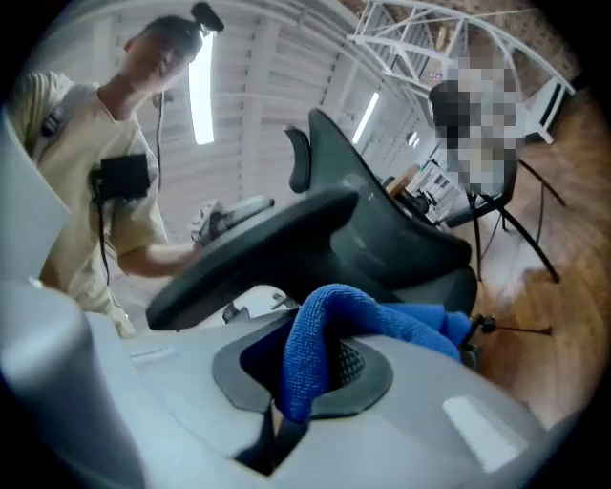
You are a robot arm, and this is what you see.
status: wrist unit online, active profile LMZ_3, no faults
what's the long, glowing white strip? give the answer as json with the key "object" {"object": "ceiling light"}
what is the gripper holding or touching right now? it's touching a blue cloth that's draped over the opening at its front.
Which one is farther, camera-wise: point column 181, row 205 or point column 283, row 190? Point column 283, row 190
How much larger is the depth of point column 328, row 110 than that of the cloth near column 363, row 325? About 2.05 m
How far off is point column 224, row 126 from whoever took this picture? About 1.53 m
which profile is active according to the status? LMZ_3
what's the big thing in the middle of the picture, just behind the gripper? it's a dark office chair.
